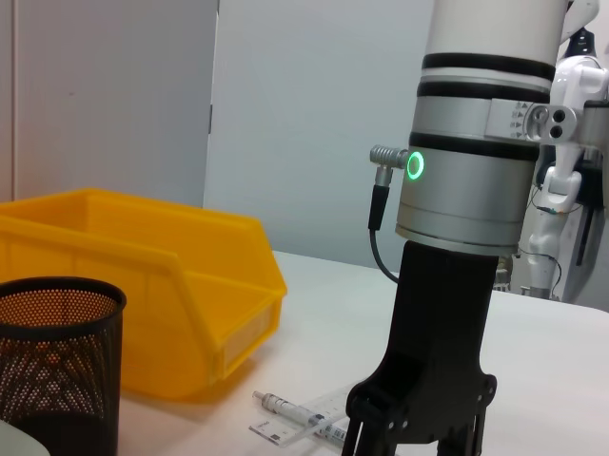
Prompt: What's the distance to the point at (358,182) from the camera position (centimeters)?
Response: Approximately 89.2 cm

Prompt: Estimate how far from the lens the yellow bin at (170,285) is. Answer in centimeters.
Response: Approximately 40.5 cm

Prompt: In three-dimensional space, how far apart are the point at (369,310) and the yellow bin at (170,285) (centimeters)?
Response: Approximately 32.3 cm

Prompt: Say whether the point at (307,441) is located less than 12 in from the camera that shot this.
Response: No

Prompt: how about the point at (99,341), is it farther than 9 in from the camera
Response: Yes

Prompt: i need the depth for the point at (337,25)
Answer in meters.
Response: Approximately 0.836 m

